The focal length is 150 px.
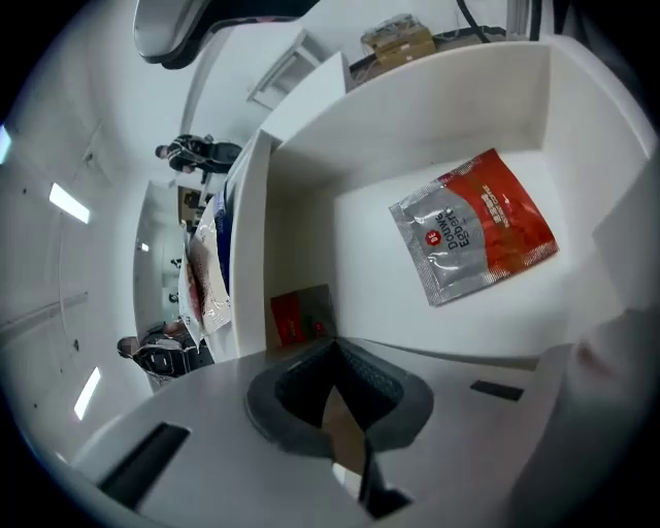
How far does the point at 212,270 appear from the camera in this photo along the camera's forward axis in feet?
0.269

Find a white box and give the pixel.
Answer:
[432, 135]

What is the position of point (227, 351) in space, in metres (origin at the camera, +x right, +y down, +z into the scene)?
(-0.090, 0.077, 0.107)

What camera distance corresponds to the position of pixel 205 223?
0.095 meters

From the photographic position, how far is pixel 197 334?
96 mm

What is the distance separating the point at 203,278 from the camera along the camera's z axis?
0.090 meters

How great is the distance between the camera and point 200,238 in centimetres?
9.6

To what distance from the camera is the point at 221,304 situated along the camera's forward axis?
79mm

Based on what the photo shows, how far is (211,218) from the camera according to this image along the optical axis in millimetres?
89

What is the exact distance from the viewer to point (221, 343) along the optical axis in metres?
0.115
